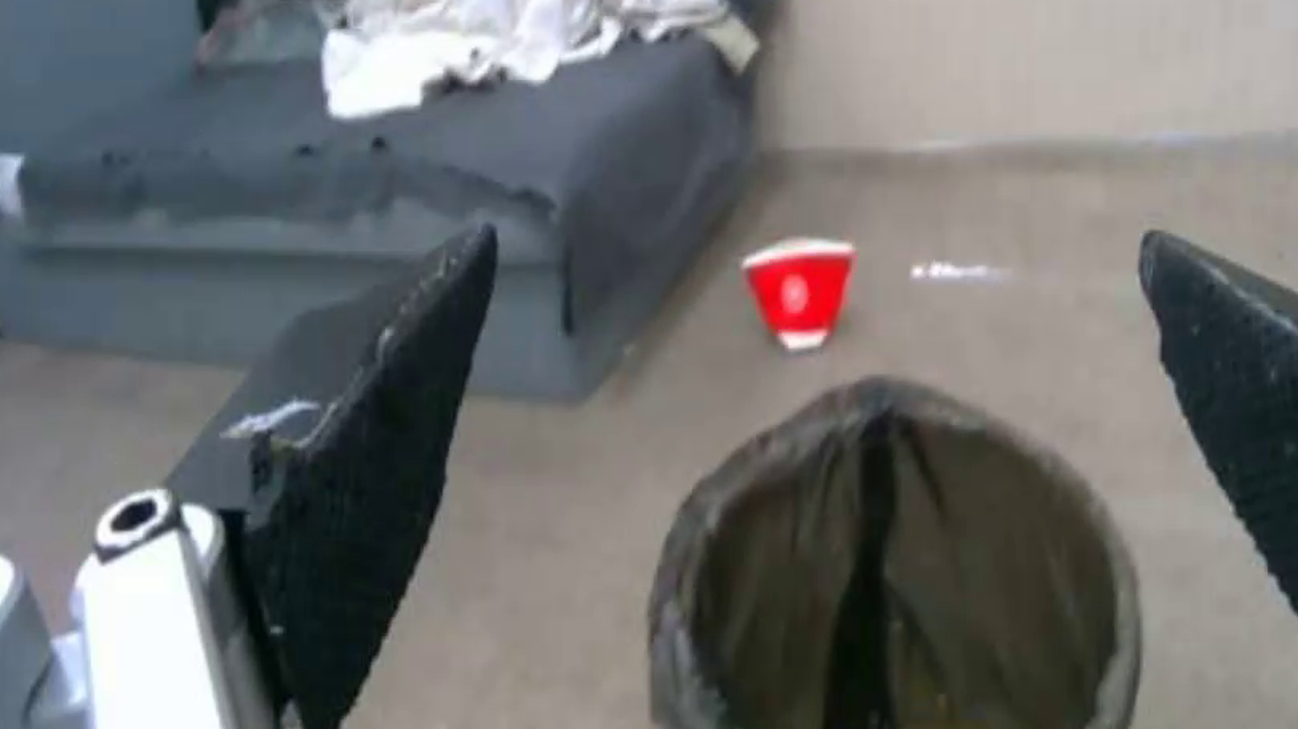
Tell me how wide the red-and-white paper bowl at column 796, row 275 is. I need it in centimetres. 12.8 centimetres
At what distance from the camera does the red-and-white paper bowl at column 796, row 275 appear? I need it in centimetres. 107.7 centimetres
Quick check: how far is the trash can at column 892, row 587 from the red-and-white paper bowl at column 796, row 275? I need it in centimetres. 54.5 centimetres
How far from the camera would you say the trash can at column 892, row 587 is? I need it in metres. 0.554 metres
